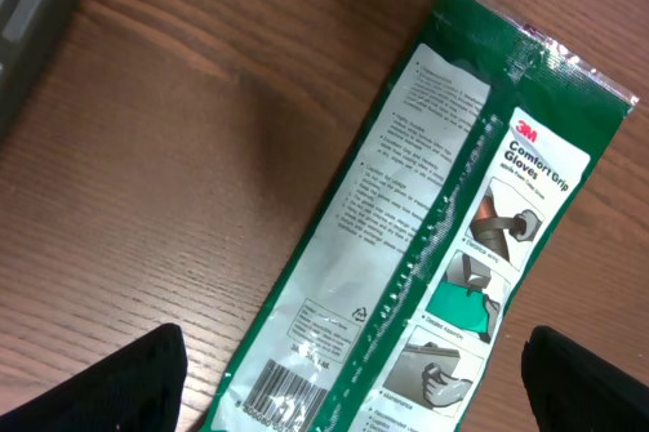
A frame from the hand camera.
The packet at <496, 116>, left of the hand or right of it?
right

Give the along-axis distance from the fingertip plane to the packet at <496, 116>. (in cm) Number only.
17.0

